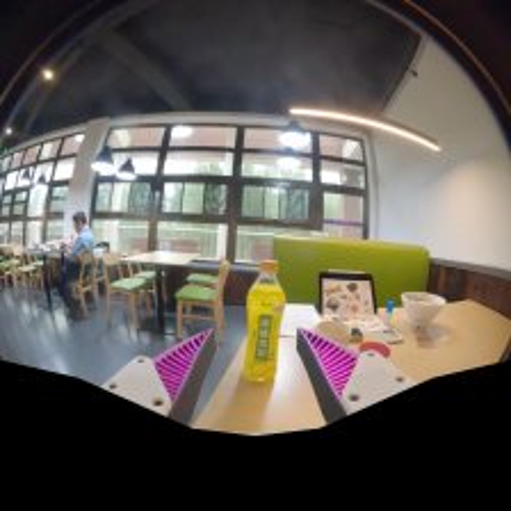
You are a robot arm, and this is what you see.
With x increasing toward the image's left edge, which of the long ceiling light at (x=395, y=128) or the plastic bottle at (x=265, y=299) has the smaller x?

the long ceiling light

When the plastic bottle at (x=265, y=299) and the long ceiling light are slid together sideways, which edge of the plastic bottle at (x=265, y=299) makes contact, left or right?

right

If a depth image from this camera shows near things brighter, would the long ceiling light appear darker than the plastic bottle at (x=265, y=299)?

yes

